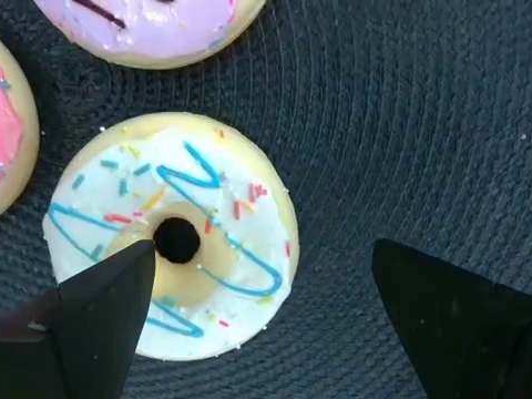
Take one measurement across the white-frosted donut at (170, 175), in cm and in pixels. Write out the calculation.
Actual size ≈ 7.3 cm
Edge pixels: (84, 147), (271, 316)
Size in the image = √((271 − 84)² + (316 − 147)²) = 252 px
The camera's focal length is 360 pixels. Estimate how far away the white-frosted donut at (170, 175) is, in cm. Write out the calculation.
Distance from the camera = focal length × actual size / size in the image = 360 × 7.3 / 252 = 10.4 cm
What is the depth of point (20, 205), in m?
0.135
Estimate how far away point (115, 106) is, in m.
0.127
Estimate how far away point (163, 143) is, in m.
0.096
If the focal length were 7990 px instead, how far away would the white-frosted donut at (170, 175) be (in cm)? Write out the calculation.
Distance from the camera = focal length × actual size / size in the image = 7990 × 7.3 / 252 = 231.5 cm
